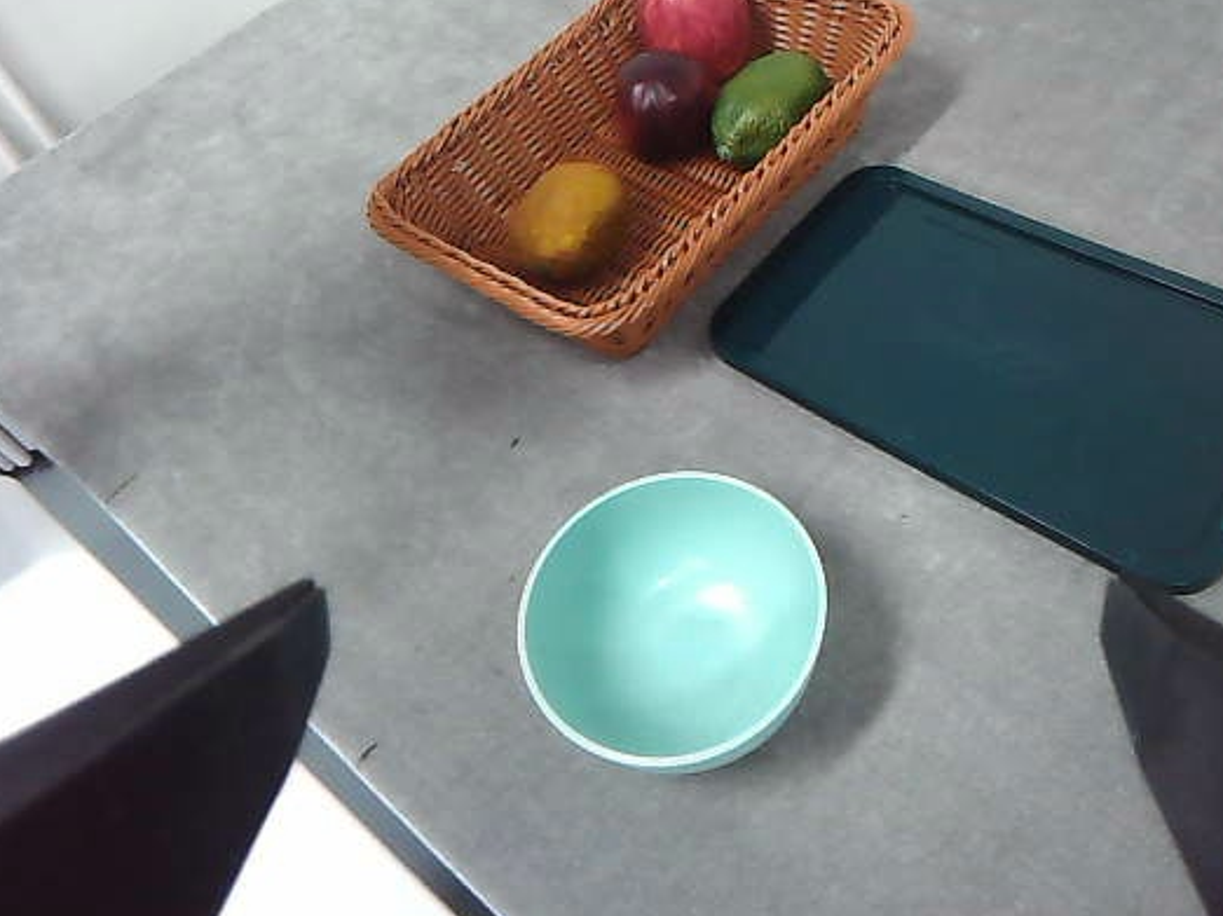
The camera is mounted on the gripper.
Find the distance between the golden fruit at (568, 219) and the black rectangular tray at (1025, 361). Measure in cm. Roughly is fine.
Approximately 24 centimeters.
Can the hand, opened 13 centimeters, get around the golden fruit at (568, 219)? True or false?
True.
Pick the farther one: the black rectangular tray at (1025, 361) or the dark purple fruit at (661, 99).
The dark purple fruit.
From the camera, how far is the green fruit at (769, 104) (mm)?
Approximately 576 millimeters.
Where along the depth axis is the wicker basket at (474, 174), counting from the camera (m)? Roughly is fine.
Approximately 0.61 meters.
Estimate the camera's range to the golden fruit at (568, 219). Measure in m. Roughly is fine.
Approximately 0.55 meters.
